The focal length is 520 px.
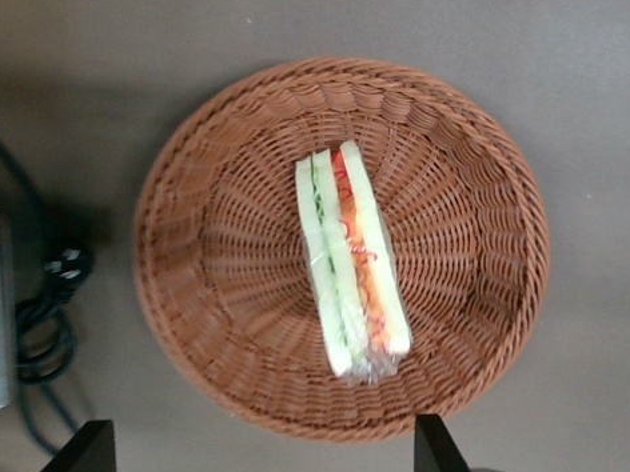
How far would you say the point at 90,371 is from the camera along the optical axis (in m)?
0.467

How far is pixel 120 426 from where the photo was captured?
1.587ft

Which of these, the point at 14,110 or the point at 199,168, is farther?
the point at 14,110

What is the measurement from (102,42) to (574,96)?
0.346 metres

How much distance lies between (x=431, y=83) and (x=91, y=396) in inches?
15.63

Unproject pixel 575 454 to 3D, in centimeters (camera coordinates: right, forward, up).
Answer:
(24.0, 46.4, -20.1)

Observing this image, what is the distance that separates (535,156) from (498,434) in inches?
9.97

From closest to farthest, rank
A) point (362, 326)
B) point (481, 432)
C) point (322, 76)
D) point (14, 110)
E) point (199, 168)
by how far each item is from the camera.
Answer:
point (362, 326)
point (322, 76)
point (199, 168)
point (14, 110)
point (481, 432)

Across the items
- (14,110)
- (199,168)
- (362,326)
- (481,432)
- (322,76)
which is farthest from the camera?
(481,432)

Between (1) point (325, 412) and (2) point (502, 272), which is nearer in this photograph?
(2) point (502, 272)

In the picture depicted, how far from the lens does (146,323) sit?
44.9 centimetres

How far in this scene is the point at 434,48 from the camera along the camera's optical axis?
365 millimetres

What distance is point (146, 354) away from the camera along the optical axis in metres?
0.458

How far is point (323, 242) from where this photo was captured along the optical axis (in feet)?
1.067

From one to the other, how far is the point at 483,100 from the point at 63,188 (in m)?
0.330

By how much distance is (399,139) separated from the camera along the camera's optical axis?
1.206 feet

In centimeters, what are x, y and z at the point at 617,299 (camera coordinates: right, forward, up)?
(25.1, 41.6, -5.3)

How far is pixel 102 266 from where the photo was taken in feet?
1.422

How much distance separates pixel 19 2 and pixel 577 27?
396mm

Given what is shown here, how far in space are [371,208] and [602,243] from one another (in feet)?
0.696

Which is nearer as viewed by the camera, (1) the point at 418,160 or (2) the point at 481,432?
(1) the point at 418,160

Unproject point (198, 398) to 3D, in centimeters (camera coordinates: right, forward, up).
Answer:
(-10.4, 46.9, -14.5)

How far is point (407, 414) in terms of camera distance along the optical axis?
15.90 inches
